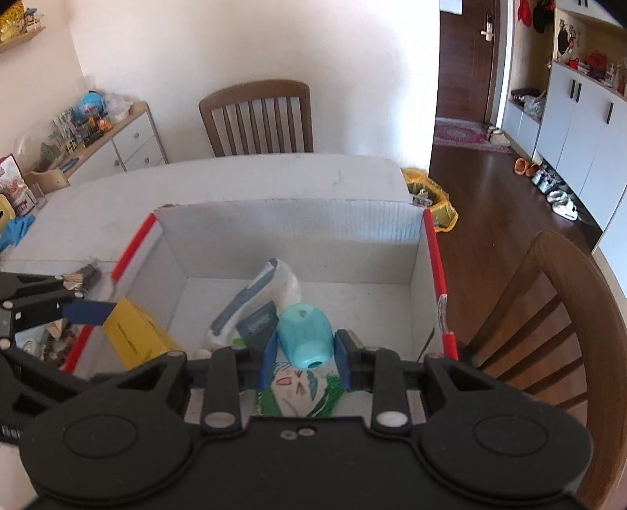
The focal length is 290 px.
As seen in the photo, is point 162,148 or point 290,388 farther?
point 162,148

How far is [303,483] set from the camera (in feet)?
0.13

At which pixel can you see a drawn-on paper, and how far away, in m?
(301, 387), 0.206 m

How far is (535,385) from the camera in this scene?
34.0cm

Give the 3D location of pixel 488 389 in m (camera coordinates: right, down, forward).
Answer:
(0.052, 0.035, 0.067)

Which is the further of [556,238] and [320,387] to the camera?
[556,238]

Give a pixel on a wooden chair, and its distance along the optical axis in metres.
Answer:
(255, 91), 0.980 metres

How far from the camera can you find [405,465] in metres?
0.04

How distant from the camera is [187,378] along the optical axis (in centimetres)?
8.3

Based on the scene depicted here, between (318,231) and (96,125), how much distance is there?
1276 millimetres

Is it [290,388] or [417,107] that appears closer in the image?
[290,388]

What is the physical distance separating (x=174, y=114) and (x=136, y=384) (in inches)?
55.89

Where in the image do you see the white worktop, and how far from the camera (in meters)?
[273, 177], 0.497 meters

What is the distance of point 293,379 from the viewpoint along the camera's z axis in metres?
0.21

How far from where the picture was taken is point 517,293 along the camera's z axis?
40.8 centimetres

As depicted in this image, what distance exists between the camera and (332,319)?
0.975 feet

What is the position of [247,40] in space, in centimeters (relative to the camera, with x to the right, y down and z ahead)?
(-23.8, -89.4, 87.7)

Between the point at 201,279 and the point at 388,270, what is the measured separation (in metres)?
0.23

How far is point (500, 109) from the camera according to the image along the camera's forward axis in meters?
2.04

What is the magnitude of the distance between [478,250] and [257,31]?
1.44 m

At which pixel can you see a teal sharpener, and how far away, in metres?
(303,332), 0.137 metres
